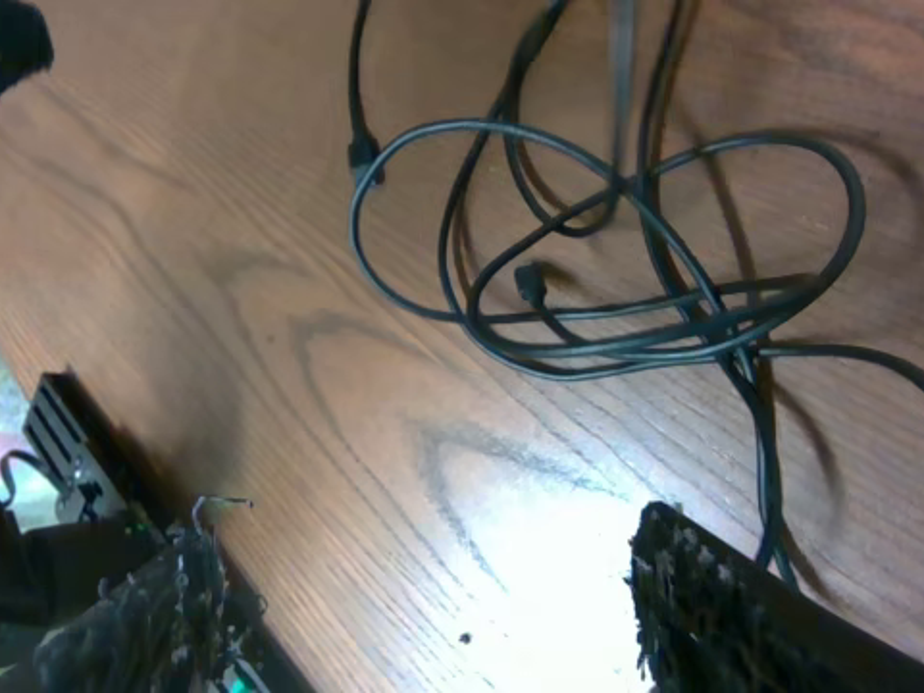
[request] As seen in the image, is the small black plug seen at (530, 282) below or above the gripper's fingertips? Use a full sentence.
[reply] In the image, the small black plug seen at (530, 282) is above the gripper's fingertips.
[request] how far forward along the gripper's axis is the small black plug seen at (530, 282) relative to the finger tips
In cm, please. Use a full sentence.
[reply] Counting only the direction the gripper points, the small black plug seen at (530, 282) is ahead of the jaw tips by 20.5 cm.
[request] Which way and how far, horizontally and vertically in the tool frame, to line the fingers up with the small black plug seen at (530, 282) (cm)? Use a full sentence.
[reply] The gripper should go 5.4 cm to the right and 2.4 cm down.
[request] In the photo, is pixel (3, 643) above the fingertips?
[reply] No.
